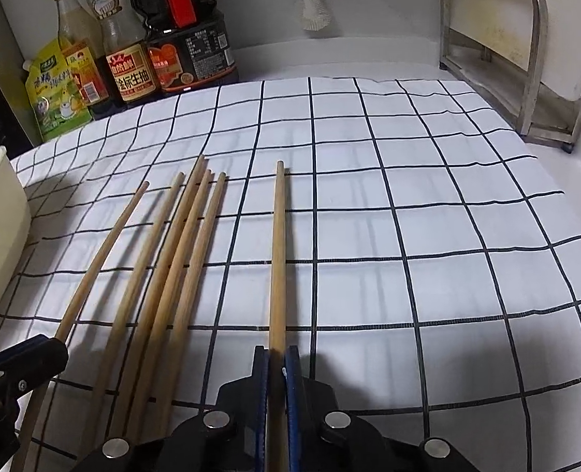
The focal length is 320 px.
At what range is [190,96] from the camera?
311 mm

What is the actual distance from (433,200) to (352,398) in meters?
0.127

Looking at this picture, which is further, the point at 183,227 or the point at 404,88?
the point at 404,88

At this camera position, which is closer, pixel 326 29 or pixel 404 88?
pixel 404 88

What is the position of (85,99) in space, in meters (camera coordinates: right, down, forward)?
(-0.292, -0.215, 0.367)

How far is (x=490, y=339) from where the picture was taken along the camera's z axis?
0.117 meters

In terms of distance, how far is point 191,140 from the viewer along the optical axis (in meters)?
0.277

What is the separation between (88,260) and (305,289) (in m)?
0.153

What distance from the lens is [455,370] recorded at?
112mm

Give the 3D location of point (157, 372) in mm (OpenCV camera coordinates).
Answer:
(-62, 62, 129)

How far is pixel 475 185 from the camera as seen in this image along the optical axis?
18.2 cm

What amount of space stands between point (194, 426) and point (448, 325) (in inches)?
4.47

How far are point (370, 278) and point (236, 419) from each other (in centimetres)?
9.9

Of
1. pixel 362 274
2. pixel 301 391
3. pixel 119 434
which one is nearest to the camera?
pixel 301 391

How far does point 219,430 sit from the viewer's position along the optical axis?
2.56 inches

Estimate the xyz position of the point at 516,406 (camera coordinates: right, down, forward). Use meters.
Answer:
(0.096, 0.065, 0.094)

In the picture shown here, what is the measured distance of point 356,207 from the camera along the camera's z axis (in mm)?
187

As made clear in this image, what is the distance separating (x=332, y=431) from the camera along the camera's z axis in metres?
0.067

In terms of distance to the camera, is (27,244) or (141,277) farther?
(27,244)

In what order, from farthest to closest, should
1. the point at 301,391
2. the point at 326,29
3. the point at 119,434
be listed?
the point at 326,29 > the point at 119,434 > the point at 301,391

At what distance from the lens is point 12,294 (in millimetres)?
179

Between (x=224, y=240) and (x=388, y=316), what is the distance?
0.329 ft

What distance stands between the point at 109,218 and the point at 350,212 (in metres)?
0.176
